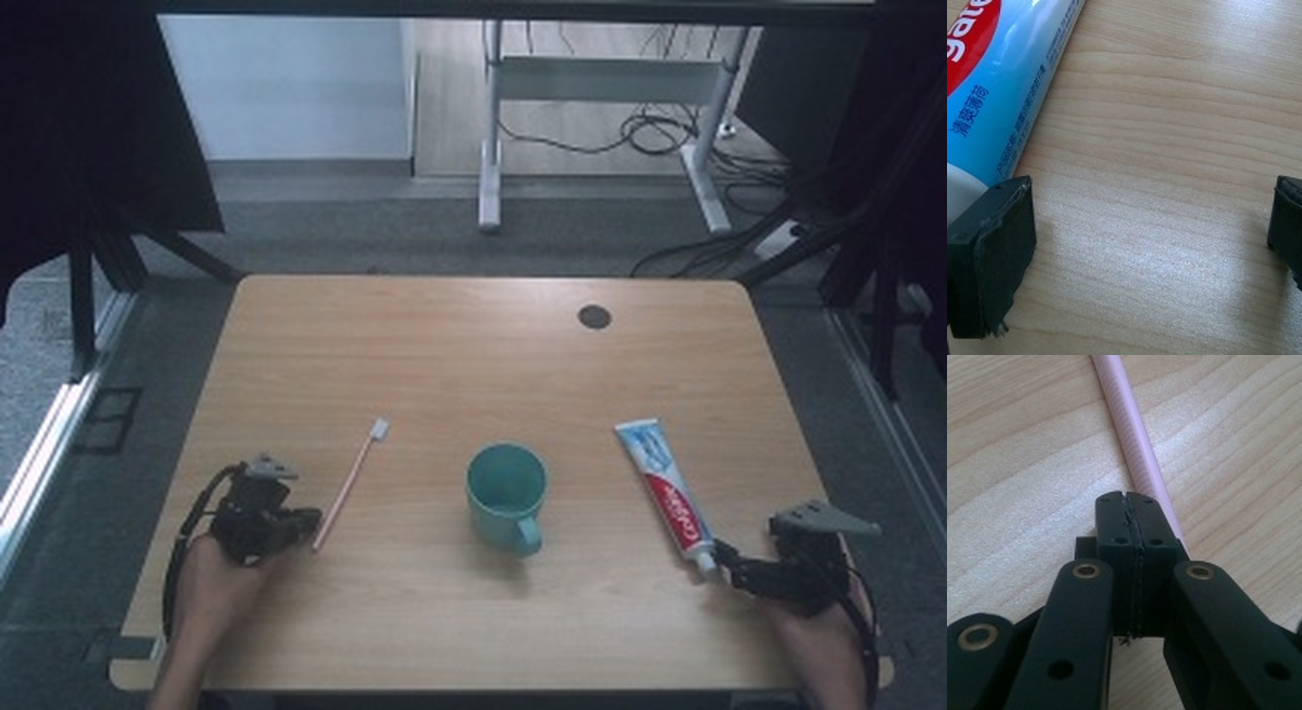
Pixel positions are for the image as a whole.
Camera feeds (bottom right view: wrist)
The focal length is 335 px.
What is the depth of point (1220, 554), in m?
0.12
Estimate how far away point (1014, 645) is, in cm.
6.2
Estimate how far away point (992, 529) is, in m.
0.11
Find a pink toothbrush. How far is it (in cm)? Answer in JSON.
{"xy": [1134, 440], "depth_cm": 12.1}
